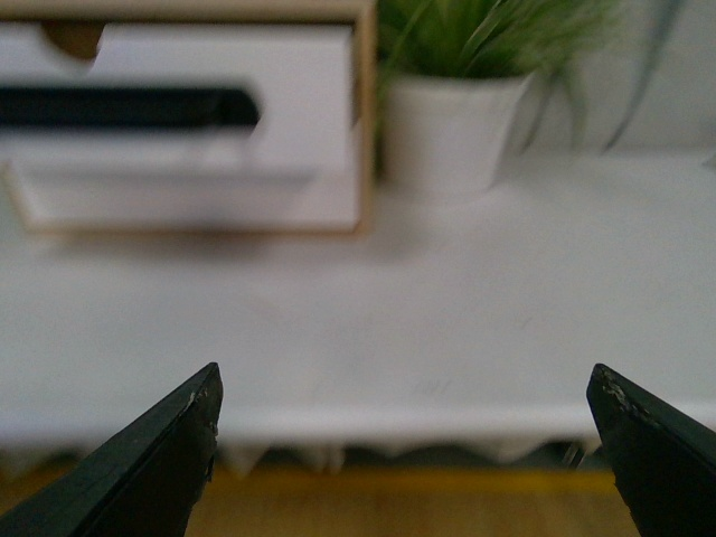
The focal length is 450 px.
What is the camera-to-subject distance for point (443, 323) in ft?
1.079

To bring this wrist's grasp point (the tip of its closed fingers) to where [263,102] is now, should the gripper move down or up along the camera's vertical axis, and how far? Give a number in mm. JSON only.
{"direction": "up", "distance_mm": 128}

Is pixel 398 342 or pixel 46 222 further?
pixel 46 222

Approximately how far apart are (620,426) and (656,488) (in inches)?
0.46

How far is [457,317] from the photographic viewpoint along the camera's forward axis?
1.097 feet

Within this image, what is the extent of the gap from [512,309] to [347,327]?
0.422ft

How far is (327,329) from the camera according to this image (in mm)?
324

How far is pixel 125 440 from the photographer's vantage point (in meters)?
0.073

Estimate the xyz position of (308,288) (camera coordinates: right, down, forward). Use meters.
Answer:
(-0.040, 0.011, 0.355)

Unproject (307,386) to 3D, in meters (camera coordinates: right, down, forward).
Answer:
(-0.033, 0.072, 0.285)

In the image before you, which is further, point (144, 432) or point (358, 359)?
point (358, 359)

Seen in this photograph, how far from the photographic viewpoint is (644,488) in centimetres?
8.2

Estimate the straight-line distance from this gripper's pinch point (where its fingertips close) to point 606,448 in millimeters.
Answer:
47

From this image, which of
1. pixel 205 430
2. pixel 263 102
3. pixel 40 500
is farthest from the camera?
pixel 263 102

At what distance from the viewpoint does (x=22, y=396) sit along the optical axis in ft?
0.919

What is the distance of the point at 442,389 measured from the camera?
0.932 ft

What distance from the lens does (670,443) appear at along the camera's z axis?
0.076 meters

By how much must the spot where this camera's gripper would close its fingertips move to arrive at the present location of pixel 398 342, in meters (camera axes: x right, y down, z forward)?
(0.020, 0.026, 0.213)

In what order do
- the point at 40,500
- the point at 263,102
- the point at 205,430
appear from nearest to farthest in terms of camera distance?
the point at 40,500 → the point at 205,430 → the point at 263,102

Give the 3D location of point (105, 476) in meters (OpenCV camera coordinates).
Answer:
(-0.038, 0.030, 0.066)

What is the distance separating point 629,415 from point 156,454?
3.42 inches

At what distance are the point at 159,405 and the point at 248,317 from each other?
10.00 inches

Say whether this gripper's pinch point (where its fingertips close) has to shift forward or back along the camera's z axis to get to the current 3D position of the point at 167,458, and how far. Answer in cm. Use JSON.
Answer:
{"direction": "back", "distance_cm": 2.4}

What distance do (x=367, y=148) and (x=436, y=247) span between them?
0.109 metres

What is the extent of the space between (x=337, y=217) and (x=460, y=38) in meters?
0.229

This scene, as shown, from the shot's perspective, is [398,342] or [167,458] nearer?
[167,458]

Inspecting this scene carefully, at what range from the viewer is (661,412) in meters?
0.082
